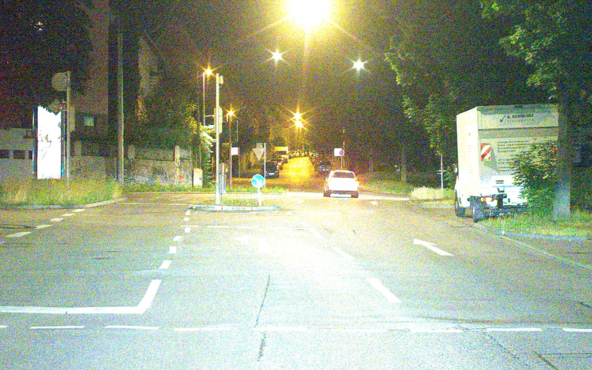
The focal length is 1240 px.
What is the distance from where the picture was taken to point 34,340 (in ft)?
35.5

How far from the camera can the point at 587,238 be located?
24438 millimetres

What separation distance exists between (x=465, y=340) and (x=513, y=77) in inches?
1282

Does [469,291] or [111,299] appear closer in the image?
[111,299]

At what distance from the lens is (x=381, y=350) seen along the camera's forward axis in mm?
10290

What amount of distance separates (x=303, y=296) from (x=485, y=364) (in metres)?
5.09

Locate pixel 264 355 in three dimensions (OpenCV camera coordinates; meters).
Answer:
(-0.25, 1.36, 9.98)

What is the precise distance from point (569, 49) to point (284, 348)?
58.0 feet

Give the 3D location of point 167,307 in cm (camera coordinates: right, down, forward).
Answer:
(-137, 130, 1331)

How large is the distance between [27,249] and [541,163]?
1492cm

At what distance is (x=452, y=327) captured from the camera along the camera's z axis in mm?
11828

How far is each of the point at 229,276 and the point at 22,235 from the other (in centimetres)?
880

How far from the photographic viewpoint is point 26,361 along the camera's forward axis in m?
9.71

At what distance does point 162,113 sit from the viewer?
251 feet

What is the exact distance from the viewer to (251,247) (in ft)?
72.4

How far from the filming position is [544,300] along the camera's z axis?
14.5 metres

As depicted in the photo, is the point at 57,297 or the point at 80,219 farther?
the point at 80,219

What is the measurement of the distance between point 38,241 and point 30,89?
101 feet

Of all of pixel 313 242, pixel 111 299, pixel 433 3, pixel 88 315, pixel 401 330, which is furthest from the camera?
pixel 433 3

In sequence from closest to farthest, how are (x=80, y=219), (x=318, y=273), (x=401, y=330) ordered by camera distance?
(x=401, y=330) < (x=318, y=273) < (x=80, y=219)

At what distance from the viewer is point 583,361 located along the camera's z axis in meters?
9.88

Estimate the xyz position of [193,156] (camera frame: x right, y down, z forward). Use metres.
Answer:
(-6.16, -1.68, 74.29)
